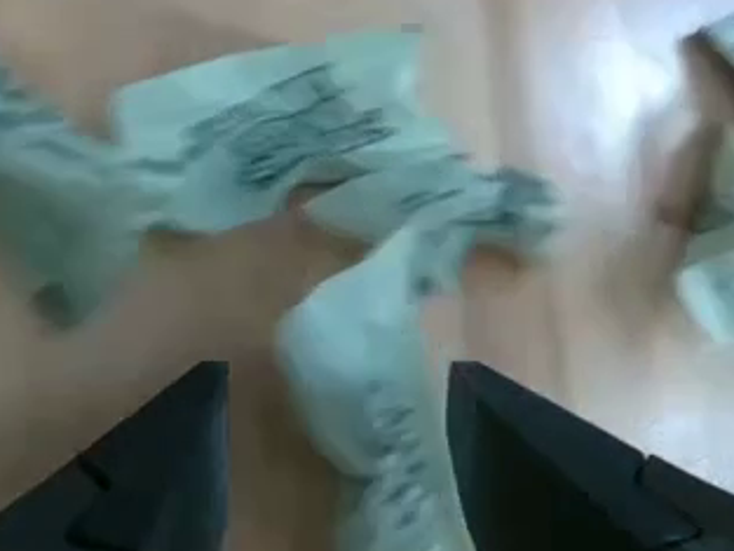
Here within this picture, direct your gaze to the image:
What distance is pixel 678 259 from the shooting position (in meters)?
0.180

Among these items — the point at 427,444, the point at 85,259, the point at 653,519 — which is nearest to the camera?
the point at 653,519

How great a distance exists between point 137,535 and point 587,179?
13.5 centimetres

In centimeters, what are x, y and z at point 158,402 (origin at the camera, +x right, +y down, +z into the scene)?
(-2.4, 1.5, 8.7)

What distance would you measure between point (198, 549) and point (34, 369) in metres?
0.038

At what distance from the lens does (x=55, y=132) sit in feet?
0.342

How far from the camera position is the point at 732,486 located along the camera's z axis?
169mm

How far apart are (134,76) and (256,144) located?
0.87 inches

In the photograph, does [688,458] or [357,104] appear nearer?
[357,104]

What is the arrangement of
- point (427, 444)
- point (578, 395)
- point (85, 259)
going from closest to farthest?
point (85, 259), point (427, 444), point (578, 395)

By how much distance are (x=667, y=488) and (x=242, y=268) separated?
0.228 feet

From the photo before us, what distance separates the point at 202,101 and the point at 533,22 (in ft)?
0.289

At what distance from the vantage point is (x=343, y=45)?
0.463 feet

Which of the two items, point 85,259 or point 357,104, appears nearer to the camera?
point 85,259

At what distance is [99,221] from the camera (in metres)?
0.102

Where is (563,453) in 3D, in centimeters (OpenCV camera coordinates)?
(2.0, 1.8, 8.1)

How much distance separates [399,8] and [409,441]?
87mm

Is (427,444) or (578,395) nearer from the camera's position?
(427,444)

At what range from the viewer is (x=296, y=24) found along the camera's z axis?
0.458 feet

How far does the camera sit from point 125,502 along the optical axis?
64 mm

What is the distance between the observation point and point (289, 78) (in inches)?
5.22

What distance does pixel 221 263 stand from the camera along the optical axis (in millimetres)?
119

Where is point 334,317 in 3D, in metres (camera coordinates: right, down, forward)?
(-0.005, 0.006, 0.102)
